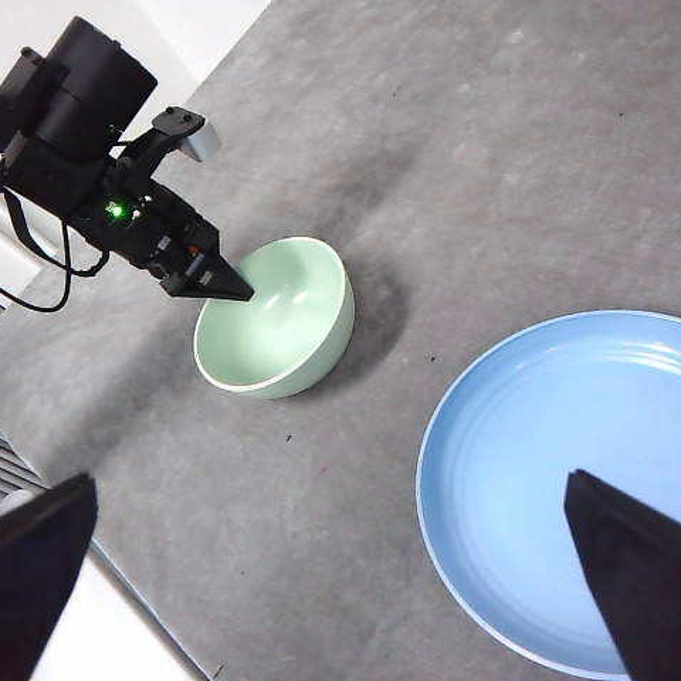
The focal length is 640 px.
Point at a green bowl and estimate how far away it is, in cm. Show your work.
Position in the image: (278, 319)
Opposite edges: (223, 389), (337, 254)
Size in the image = sqrt((337 - 223)^2 + (389 - 254)^2) = 177 px
Real size: about 13.2 cm
Distance from the camera = focal length * real size / size in the image = 640 * 13.2 / 177 = 47.7 cm
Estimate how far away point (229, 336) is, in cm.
51.7
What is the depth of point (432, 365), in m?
0.450
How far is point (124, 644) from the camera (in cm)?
44.8
